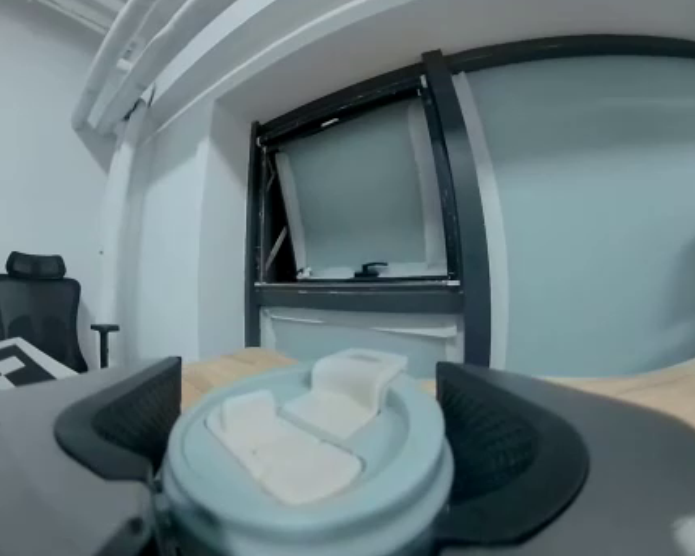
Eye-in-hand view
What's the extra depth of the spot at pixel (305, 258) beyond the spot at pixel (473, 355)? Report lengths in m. 0.618
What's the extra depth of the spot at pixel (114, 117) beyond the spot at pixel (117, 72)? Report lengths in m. 0.199
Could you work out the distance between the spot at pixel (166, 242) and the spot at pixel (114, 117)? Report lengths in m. 1.009
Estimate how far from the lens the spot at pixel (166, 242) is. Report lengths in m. 0.992
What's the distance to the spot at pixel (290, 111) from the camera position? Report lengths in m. 1.041
